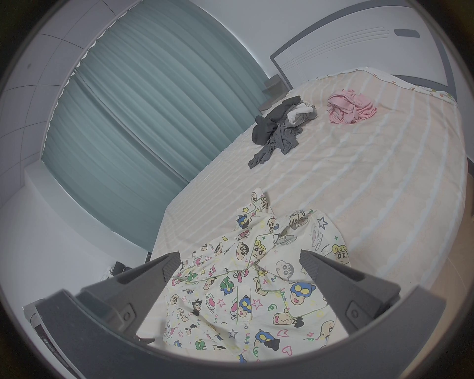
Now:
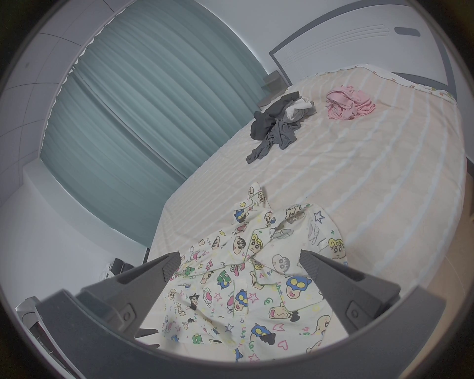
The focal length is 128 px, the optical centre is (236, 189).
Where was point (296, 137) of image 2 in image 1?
[298, 142]
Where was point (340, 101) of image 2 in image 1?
[341, 105]
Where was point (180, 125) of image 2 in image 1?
[182, 129]
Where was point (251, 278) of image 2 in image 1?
[255, 284]
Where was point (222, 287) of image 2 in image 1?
[225, 293]
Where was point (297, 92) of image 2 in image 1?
[298, 97]
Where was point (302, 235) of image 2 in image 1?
[306, 241]
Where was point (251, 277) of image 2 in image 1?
[255, 283]
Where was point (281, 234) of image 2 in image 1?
[284, 240]
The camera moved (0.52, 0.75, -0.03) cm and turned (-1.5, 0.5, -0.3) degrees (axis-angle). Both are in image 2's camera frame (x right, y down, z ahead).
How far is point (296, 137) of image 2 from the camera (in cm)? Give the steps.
In image 1: (298, 142)
Lens distortion: too large to triangulate
Depth by eye ~ 49.9 cm
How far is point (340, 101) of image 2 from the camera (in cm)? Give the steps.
In image 1: (341, 105)
Lens distortion: too large to triangulate
Depth by eye ~ 33.4 cm
